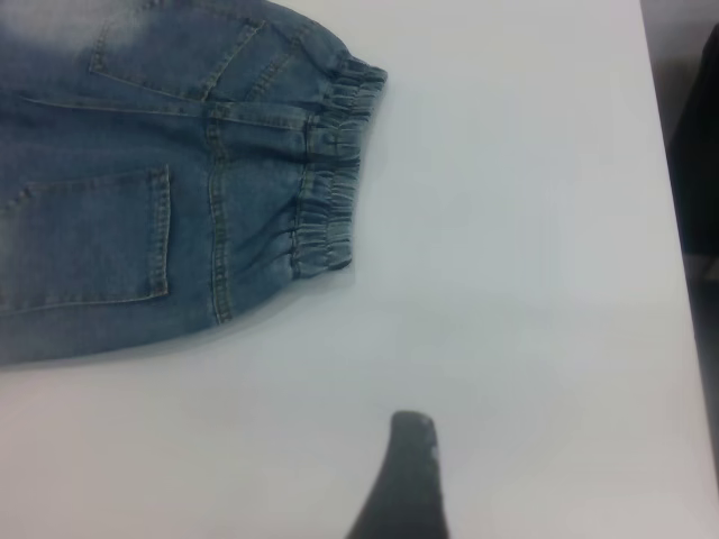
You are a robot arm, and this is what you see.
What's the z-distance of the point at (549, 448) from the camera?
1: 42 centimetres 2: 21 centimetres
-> 1
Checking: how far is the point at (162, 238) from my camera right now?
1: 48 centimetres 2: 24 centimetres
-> 1
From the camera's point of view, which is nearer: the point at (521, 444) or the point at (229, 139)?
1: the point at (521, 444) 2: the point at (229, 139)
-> 1
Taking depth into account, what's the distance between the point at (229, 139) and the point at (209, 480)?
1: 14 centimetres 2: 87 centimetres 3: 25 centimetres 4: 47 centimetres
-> 3
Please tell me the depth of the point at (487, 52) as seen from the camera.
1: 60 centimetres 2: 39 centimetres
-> 1
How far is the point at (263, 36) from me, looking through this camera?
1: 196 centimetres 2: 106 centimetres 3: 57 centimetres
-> 3
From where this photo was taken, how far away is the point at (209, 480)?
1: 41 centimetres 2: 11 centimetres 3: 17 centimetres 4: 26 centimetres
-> 1
